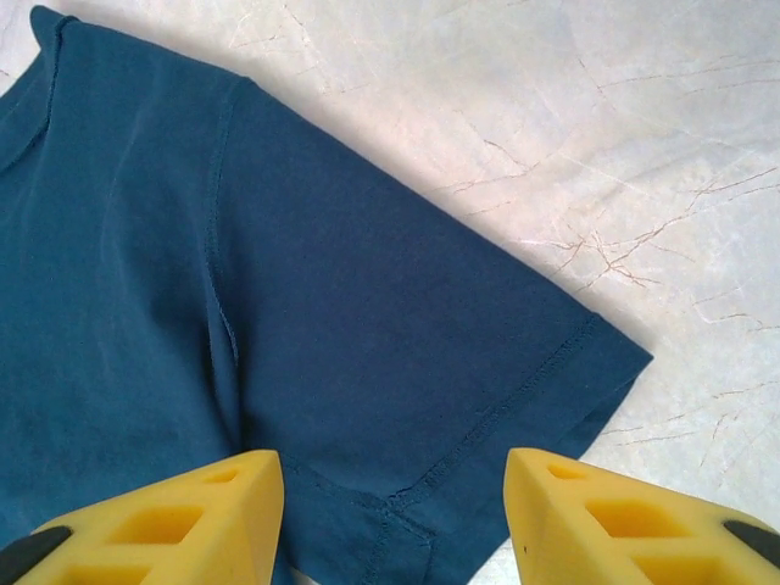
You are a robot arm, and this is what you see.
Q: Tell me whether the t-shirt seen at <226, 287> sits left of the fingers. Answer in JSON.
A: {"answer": true}
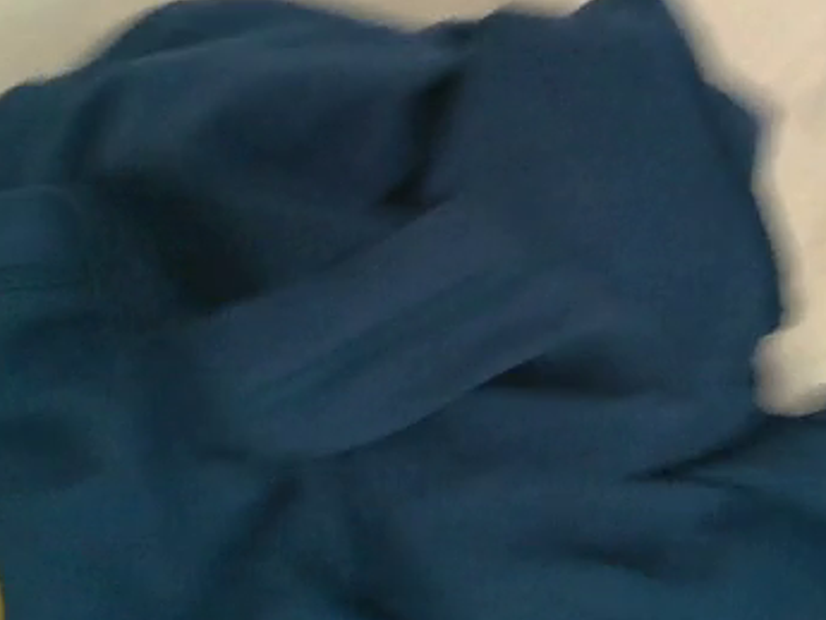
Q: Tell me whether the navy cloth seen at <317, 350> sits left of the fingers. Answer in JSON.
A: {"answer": true}
